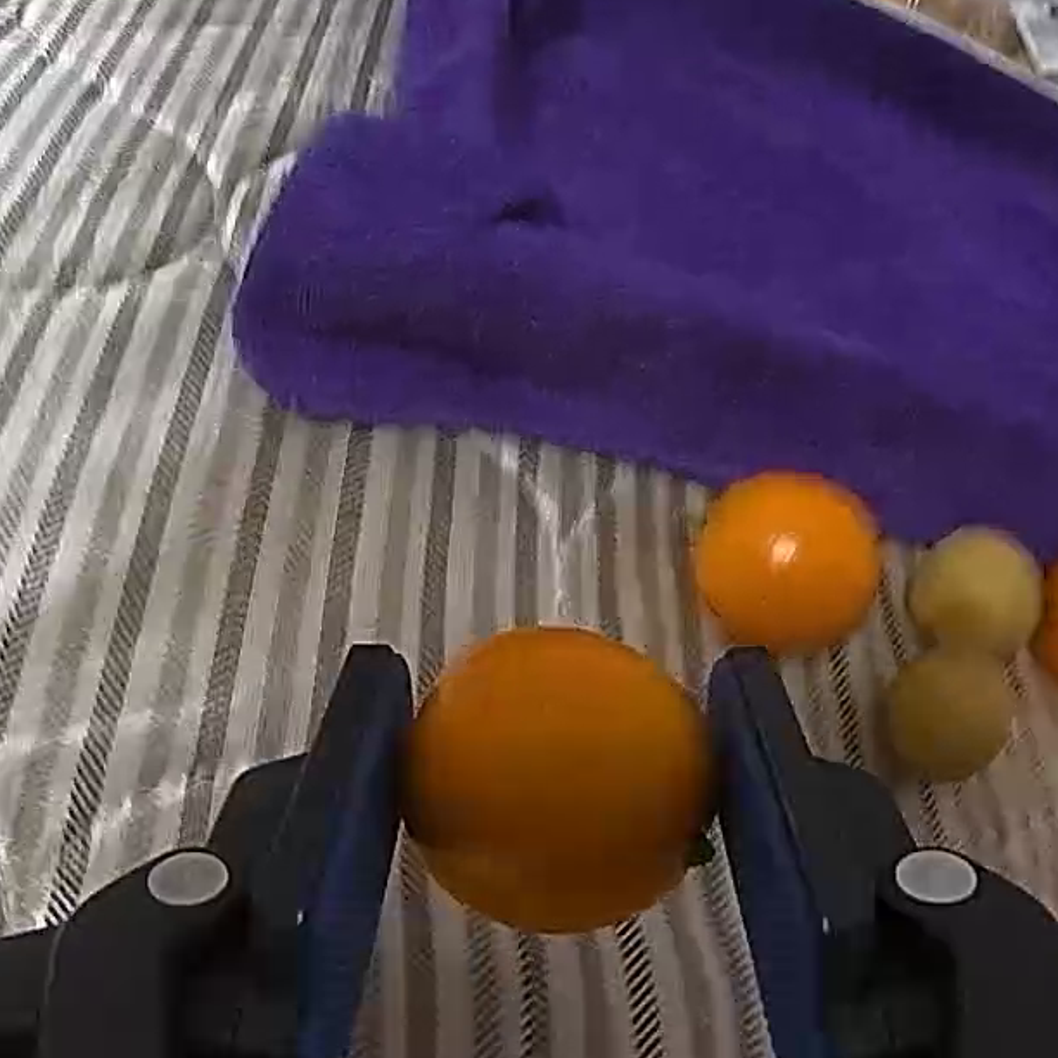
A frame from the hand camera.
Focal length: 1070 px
In reality, the orange is 3cm wide.
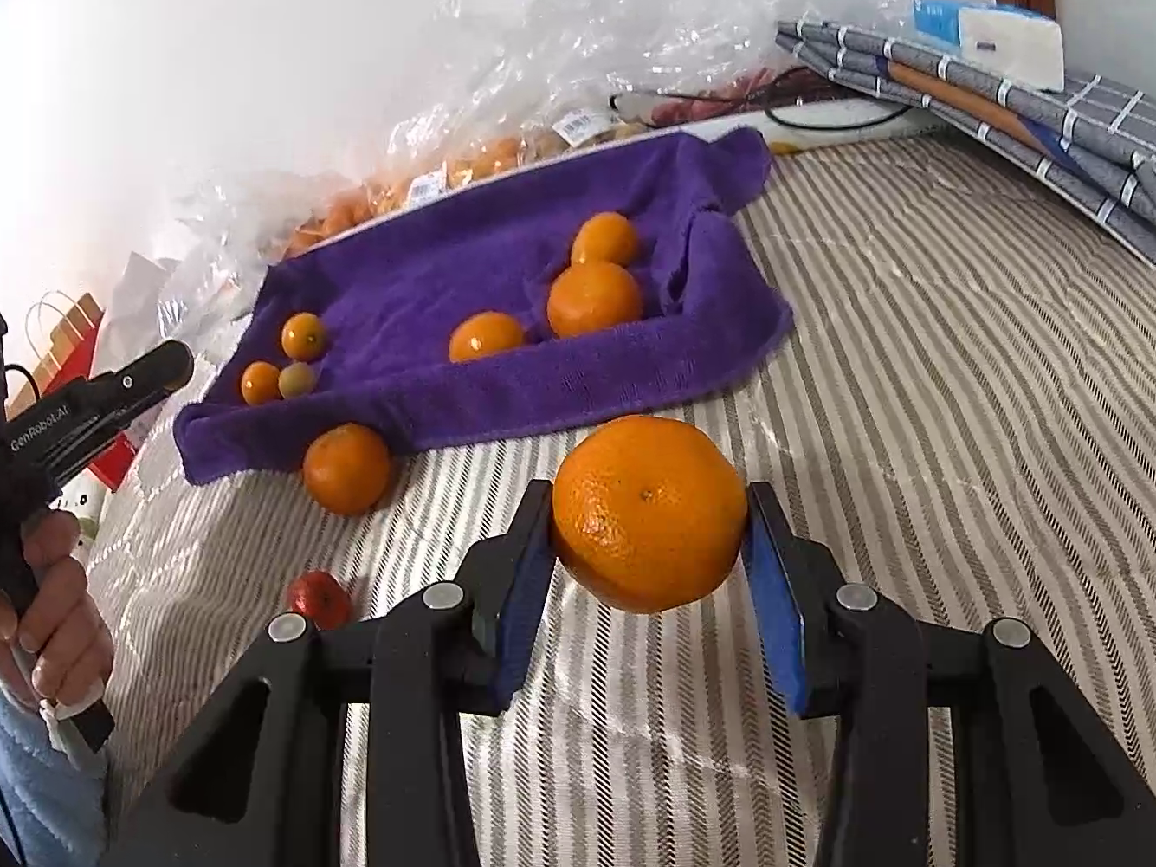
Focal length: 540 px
In reality, the large dimpled orange mandarin is 4cm wide.
